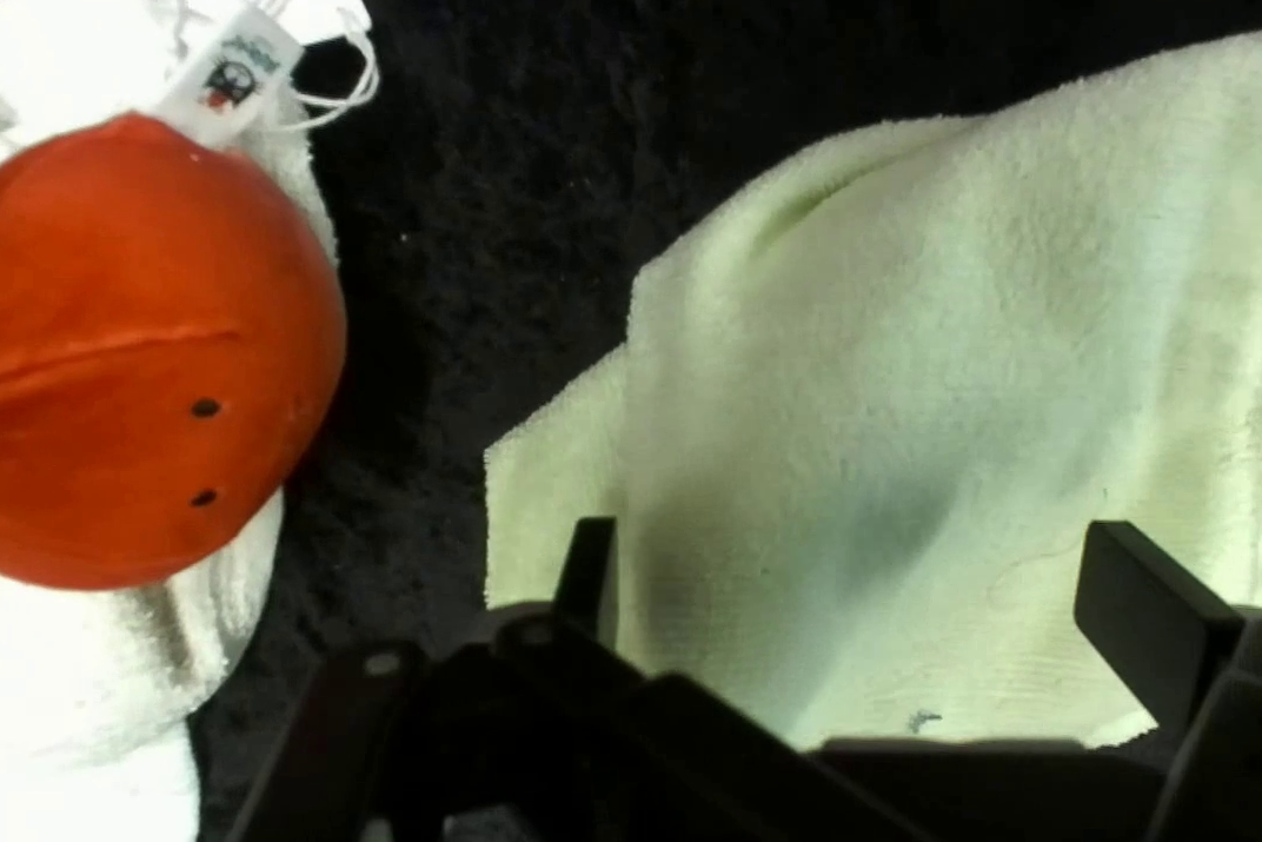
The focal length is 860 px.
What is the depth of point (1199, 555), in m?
0.191
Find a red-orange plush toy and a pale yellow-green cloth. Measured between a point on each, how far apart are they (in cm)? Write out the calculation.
Red-orange plush toy: at (121, 355), depth ≈ 12.8 cm
Pale yellow-green cloth: at (968, 296), depth ≈ 16.7 cm
Offset in the image plane ≈ 13.9 cm
Depth offset = 16.7 - 12.8 = 3.9 cm
Total distance = sqrt(offset in the image plane^2 + depth offset^2) = sqrt(13.9^2 + 3.9^2) = 14.4 cm
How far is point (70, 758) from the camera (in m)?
0.205
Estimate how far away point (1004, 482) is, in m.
0.174
